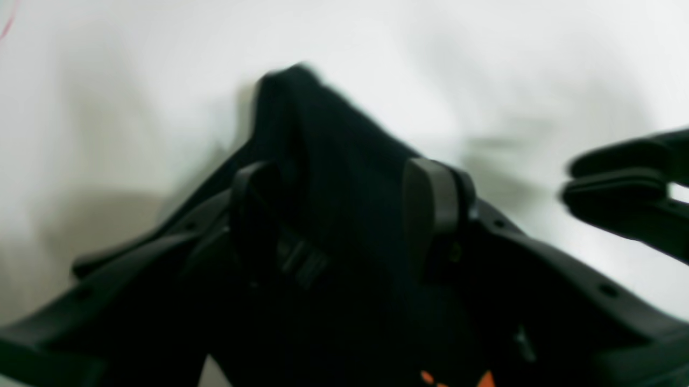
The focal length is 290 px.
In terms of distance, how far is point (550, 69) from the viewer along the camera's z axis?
8.38 inches

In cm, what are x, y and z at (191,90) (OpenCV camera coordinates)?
(-11.9, -8.0, 21.8)

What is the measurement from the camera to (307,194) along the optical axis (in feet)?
0.547

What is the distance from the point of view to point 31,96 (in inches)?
8.56

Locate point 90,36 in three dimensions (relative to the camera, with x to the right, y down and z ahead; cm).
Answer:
(-20.9, -12.9, 23.0)

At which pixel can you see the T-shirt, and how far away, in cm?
(333, 140), 17.4 cm

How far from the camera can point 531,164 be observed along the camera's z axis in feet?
0.644

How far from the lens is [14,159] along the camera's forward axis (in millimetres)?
209

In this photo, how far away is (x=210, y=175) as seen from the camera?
0.659ft

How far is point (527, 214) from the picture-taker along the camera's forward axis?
189mm

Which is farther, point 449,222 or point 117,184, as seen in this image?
point 117,184

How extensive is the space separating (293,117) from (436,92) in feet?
0.348

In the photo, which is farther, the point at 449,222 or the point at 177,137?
the point at 177,137

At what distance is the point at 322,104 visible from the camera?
18.7 centimetres

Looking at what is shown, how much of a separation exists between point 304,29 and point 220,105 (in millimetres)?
87

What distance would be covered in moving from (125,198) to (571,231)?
0.973ft

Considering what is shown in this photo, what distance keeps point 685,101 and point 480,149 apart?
0.153 m

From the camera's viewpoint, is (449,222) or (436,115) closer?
(449,222)
